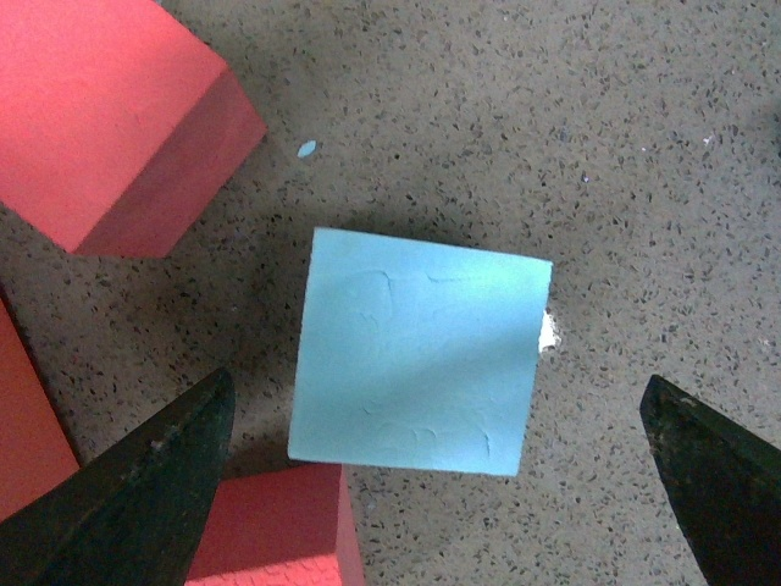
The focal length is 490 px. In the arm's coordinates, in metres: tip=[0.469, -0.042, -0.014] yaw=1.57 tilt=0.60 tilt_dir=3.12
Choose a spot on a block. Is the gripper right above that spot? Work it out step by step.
Block: at (419, 354)
Going straight down, the gripper lands at: (428, 380)
Gap right in the picture ≈ -0.002 m
Gap up in the picture ≈ 0.007 m
Picture right, in the arm's axes = (cos(yaw), sin(yaw)) = (cos(1.57), sin(1.57)) = (0.001, 1.000)
Picture up, in the arm's axes = (-sin(yaw), cos(yaw)) = (-1.000, 0.001)
Move = gap right × picture right + gap up × picture up = -0.002 × (0.001, 1.000) + 0.007 × (-1.000, 0.001) = (-0.007, -0.002) m
Goal = tip + move = (0.469, -0.042) + (-0.007, -0.002) = (0.462, -0.044) m
Distance to move = √((-0.007)² + (-0.002)²) = 0.007 m
Lined up (within 0.02 m)? 0.007 < 0.02, so yes
